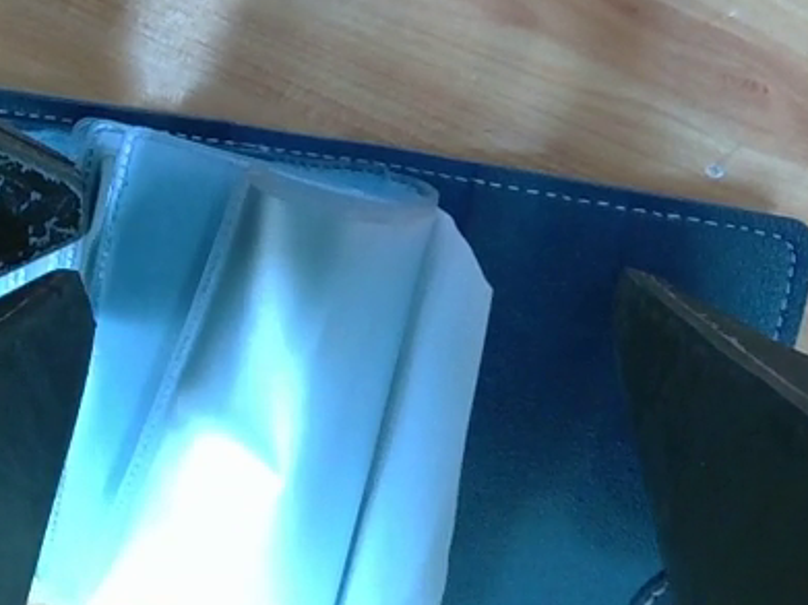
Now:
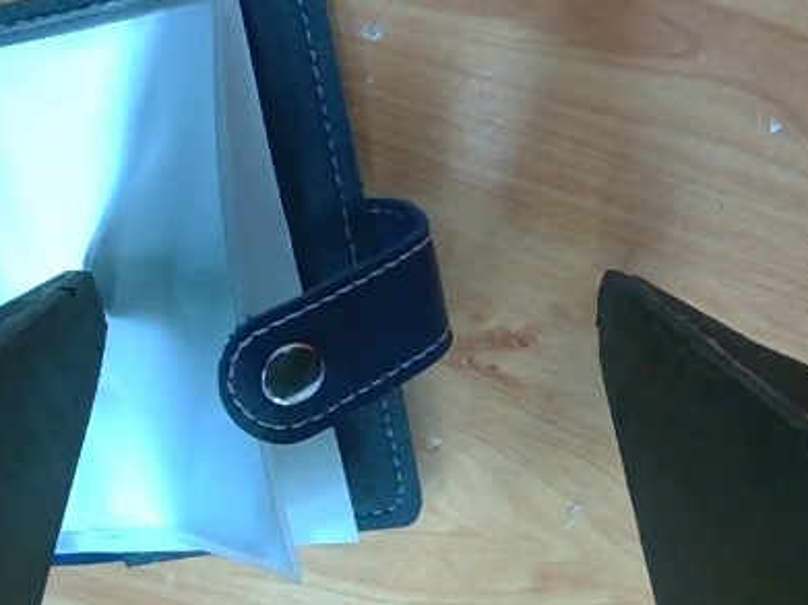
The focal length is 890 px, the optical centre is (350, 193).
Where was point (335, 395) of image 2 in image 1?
hidden
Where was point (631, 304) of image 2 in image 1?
on the gripper
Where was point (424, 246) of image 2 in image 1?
hidden
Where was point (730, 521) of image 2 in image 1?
on the gripper
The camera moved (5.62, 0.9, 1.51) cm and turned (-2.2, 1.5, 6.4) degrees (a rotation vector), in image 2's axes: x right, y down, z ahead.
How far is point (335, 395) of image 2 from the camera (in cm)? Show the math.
In image 1: hidden, so can't triangulate
Depth ≈ 13.2 cm
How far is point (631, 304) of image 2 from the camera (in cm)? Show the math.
In image 1: it moves with the camera, so can't triangulate
Depth ≈ 13.1 cm
